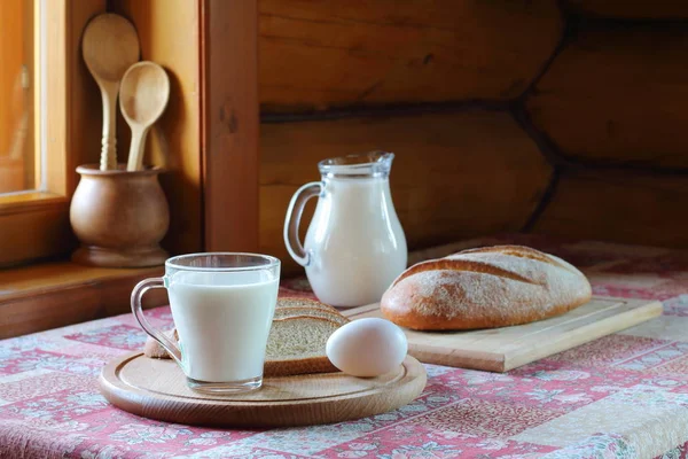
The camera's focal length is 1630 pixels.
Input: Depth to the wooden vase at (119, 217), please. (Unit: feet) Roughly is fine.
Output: 5
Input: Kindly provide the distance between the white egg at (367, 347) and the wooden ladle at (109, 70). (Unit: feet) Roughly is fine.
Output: 2
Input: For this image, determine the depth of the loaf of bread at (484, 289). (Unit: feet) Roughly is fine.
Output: 5
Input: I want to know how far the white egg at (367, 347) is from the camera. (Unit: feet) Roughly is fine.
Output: 4
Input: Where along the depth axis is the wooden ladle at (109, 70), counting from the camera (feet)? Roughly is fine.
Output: 6
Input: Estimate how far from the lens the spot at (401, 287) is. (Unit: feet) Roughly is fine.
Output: 5
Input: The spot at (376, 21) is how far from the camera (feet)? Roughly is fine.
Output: 6
